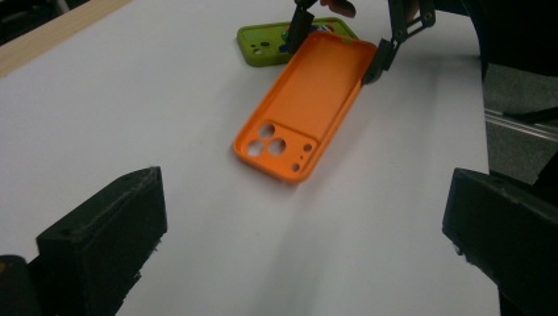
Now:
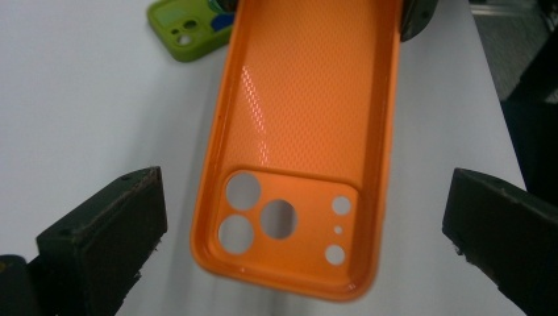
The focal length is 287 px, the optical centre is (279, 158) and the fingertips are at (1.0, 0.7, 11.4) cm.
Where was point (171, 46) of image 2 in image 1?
[248, 54]
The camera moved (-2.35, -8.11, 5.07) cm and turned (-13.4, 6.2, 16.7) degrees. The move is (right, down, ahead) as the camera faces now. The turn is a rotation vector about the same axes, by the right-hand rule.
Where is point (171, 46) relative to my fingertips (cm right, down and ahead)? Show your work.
In image 1: (248, 54)
Lens distortion: small
With the camera's turn undone = (248, 54) rotated by (13.4, -6.2, -16.7) degrees = (167, -13)
Disparity in y = -13 - 46 = -59 px
Pixels from centre = -13 - 158 = -171 px
Depth = (focal length * move down - pixels from centre * move ahead) / disparity = (287 * (-8.11) - (-171) * 5.07) / (-59) = (-2327.57 - (-866.97)) / (-59) = -1460.6 / (-59) = 24.8 cm
Right of the camera = (x - centre x) * depth / focal length = (171 - 279) * 24.8 / 287 = -9.3 cm
Down from the camera = (y - centre y) * depth / focal length = (46 - 158) * 24.8 / 287 = -9.7 cm
From the fingertips = (right, down, depth) - fingertips = (-9.3, -9.7, 24.8) - (1.0, 0.7, 11.4) = (-10.3, -10.4, 13.4) cm
If I closed now, would that point be between the fingertips? no
